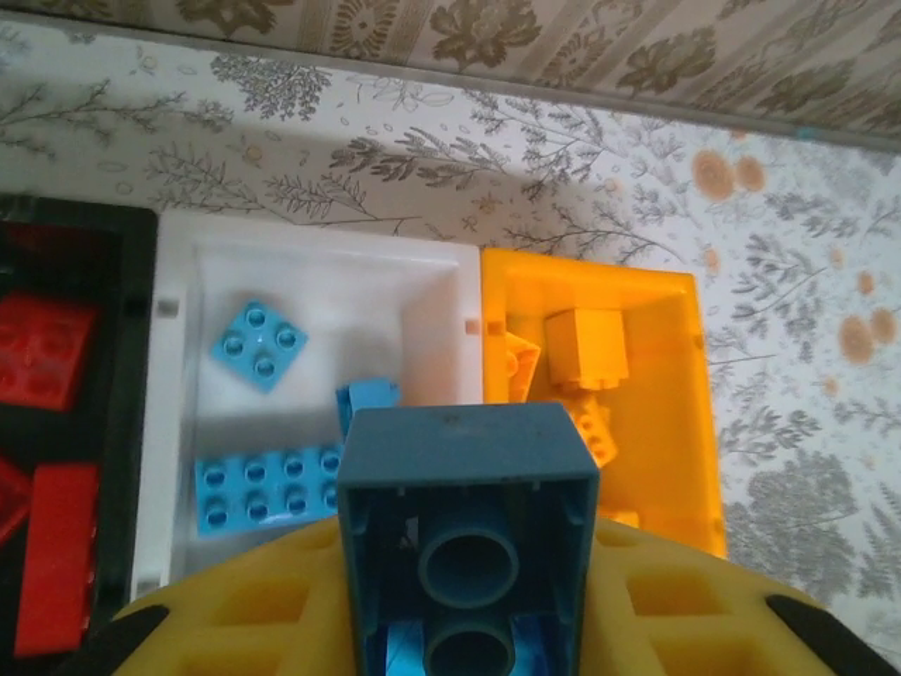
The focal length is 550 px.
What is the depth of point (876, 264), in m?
0.464
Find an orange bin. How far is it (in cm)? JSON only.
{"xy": [662, 478], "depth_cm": 28.2}
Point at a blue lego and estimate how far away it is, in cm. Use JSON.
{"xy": [261, 344], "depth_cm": 24.6}
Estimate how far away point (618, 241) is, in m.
0.361
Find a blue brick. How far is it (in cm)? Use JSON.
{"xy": [271, 489], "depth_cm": 23.5}
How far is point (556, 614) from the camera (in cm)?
7.7
